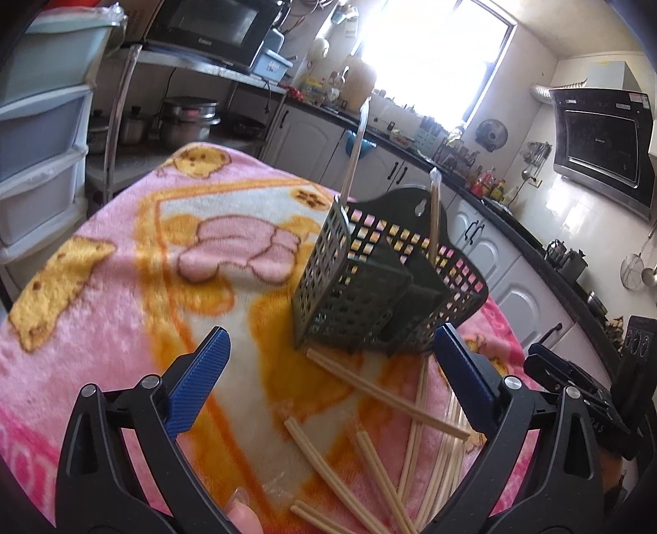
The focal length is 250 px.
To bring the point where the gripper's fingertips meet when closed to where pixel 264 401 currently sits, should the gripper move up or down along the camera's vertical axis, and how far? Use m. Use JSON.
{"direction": "down", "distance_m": 0.071}

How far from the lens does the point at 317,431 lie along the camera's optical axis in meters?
0.164

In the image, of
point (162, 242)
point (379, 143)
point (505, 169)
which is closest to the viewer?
point (162, 242)

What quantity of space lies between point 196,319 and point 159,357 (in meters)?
0.050

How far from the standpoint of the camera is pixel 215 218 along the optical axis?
0.322m

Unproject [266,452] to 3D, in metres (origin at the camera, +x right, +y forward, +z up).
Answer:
(-0.042, 0.135, -0.132)

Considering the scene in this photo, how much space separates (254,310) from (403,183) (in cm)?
147.0

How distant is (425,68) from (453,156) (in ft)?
2.742

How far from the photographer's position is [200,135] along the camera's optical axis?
2.529ft

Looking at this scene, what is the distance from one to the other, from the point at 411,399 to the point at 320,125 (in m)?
1.520

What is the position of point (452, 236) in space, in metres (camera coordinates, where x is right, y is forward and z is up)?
(0.721, 1.333, 0.147)

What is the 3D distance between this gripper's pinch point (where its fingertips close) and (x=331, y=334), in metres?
0.101

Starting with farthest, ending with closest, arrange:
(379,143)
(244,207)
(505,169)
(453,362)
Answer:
(505,169) → (379,143) → (244,207) → (453,362)

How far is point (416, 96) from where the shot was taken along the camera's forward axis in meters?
1.700

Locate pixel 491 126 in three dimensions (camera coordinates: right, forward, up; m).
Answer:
(1.381, 1.574, 1.140)

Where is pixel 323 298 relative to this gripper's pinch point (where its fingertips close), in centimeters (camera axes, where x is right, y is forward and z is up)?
(-0.3, 6.4, 0.7)

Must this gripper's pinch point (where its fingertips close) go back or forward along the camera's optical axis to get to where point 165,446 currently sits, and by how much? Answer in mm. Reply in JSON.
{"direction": "back", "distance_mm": 91}

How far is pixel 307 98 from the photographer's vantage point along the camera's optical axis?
157.6cm

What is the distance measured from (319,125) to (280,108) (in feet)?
0.890

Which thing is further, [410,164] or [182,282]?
[410,164]

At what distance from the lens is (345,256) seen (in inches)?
6.67

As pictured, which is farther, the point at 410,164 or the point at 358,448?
the point at 410,164

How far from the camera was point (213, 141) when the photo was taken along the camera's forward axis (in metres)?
1.012

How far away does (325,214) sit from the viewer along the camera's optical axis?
19.26 inches

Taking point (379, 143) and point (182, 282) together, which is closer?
point (182, 282)

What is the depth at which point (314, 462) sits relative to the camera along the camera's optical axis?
139mm

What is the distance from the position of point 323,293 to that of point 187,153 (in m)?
0.460
